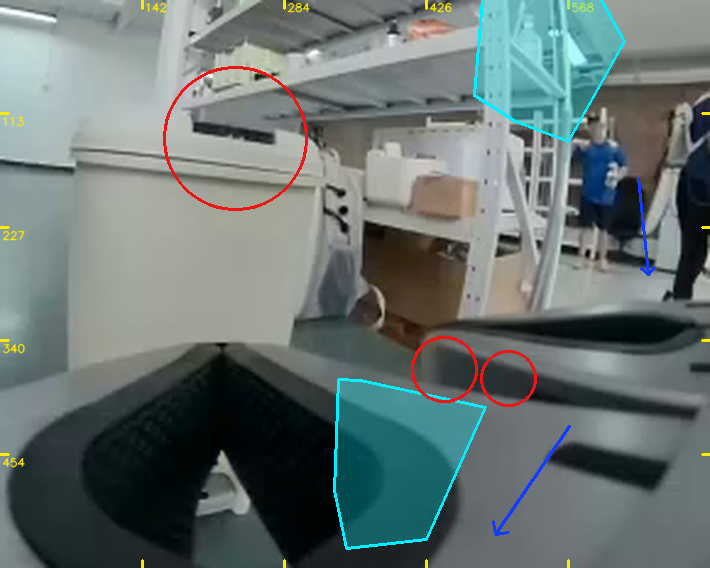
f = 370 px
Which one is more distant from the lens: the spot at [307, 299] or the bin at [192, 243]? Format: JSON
{"result": "spot at [307, 299]"}
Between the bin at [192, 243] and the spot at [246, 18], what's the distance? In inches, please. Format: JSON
{"result_in": 64.3}
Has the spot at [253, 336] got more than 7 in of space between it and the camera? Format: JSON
{"result": true}
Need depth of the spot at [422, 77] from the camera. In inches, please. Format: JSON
{"result_in": 40.0}
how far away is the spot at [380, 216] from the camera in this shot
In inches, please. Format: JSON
{"result_in": 37.8}
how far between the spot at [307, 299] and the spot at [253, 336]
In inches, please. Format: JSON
{"result_in": 25.3}
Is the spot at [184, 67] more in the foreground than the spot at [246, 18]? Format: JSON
{"result": false}
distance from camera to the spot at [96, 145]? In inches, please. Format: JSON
{"result_in": 7.1}
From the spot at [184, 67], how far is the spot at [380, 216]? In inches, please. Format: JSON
{"result_in": 65.1}
